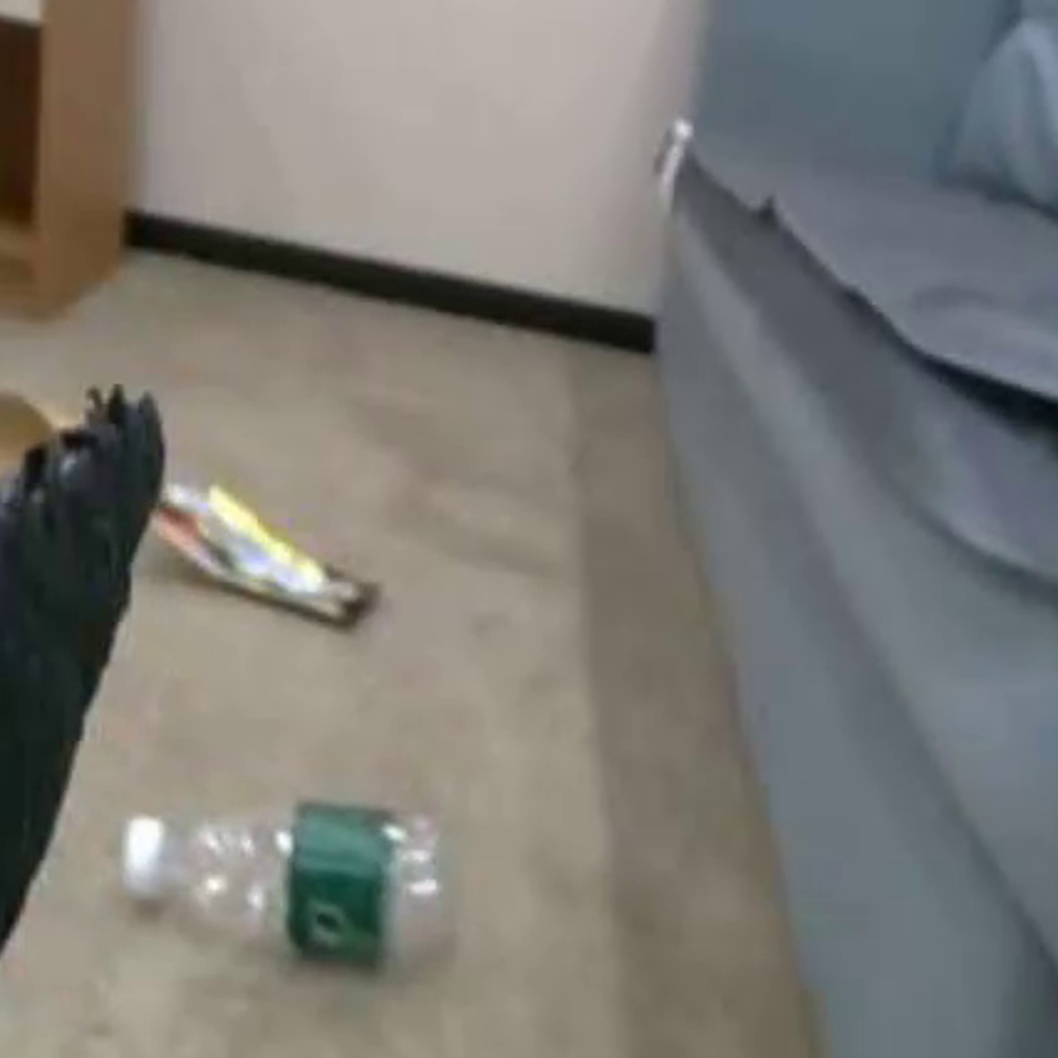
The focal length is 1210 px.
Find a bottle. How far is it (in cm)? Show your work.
Pixel: (291, 875)
Opposite edges: (125, 888), (444, 888)
Size in the image = 444 − 125 = 319 px
True size ≈ 18.2 cm
Distance from the camera = focal length × true size / size in the image = 1210 × 18.2 / 319 = 69.0 cm
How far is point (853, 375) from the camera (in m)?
0.728
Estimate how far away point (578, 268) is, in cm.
191.2
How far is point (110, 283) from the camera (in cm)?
171.4
